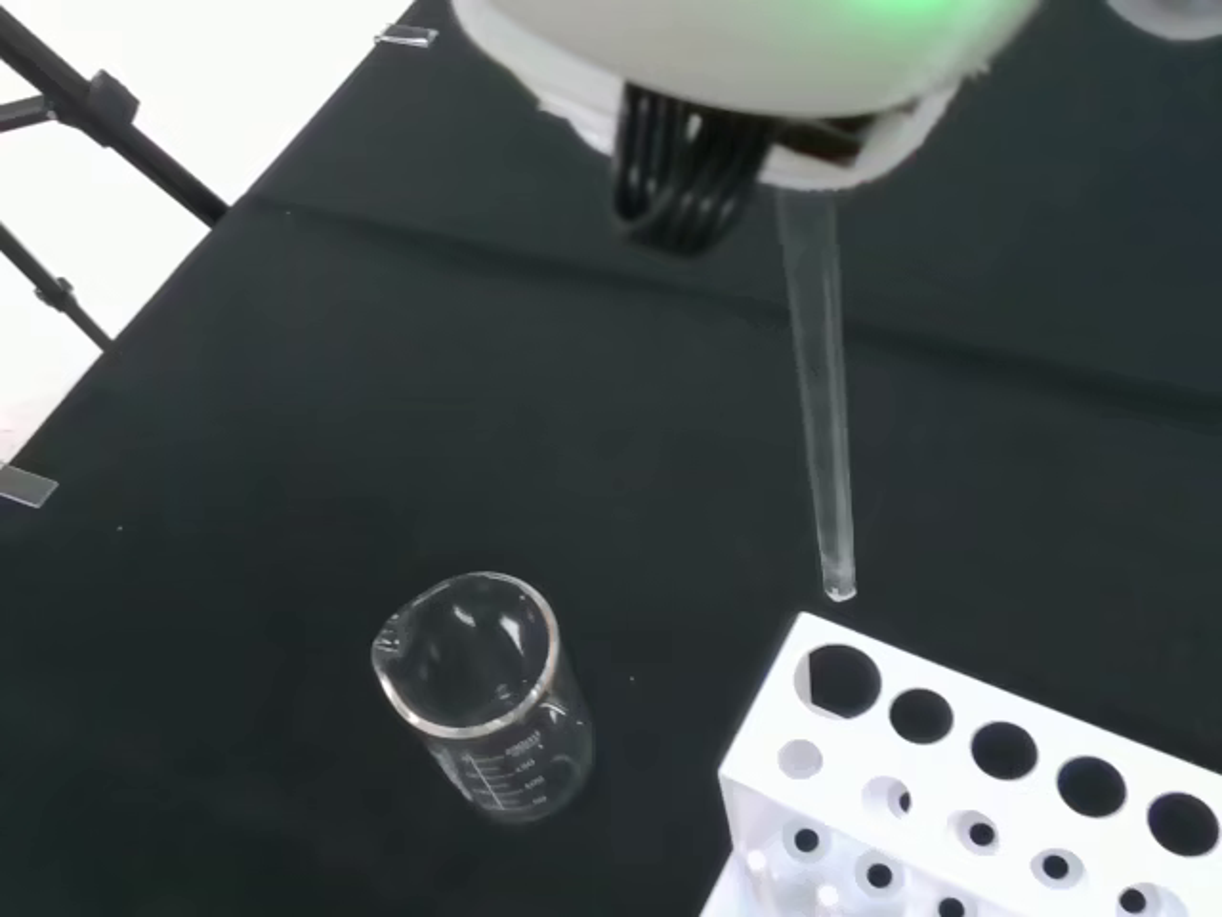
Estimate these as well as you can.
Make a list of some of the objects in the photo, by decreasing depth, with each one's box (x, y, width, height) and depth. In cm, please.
1. black metal stand: [0, 8, 227, 342]; 76.6 cm
2. clear glass beaker: [372, 573, 222, 250]; 49.8 cm

